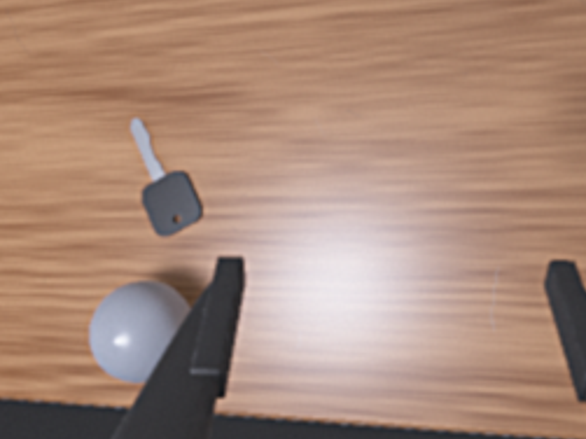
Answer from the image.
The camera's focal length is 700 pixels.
What's the range from the camera to the key at pixel [166, 190]?
Answer:
32.9 centimeters
What's the camera depth reading for the ball at pixel [136, 328]?
Answer:
29.5 centimeters
Distance of the key at pixel [166, 190] relative to the ball at pixel [136, 328]?
Answer:
6.6 centimeters
Which is at a greater distance from the camera, the spot at [173, 248] or the spot at [477, 1]?
Answer:
The spot at [173, 248]
Find which of the spot at [40, 120] and the spot at [454, 304] lies farther from the camera.
Answer:
The spot at [40, 120]
